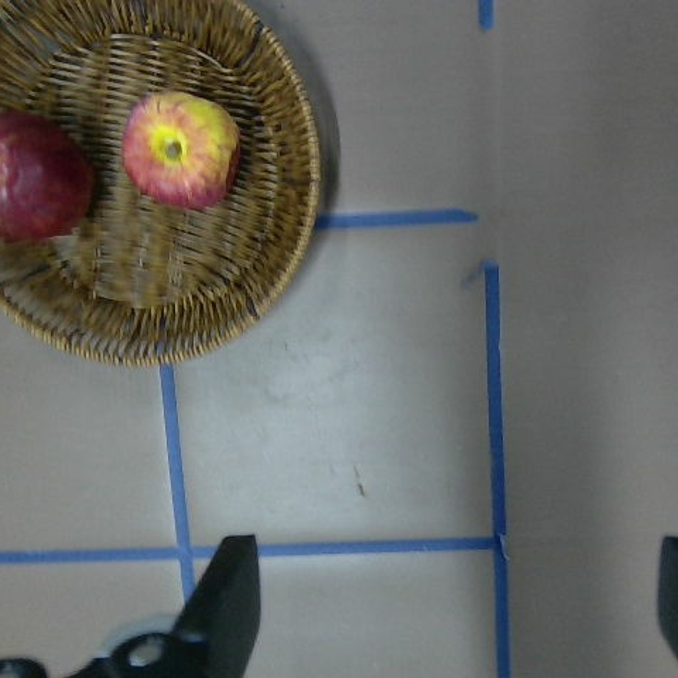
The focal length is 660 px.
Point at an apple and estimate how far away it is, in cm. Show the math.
Location: (181, 137)
Edge pixels: (167, 204), (194, 96)
Size in the image = √((194 - 167)² + (204 - 96)²) = 111 px
Real size ≈ 6.7 cm
Depth = focal length × real size / size in the image = 660 × 6.7 / 111 = 39.8 cm
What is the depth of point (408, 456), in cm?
49.3
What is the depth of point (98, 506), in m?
0.51
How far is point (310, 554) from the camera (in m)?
0.51
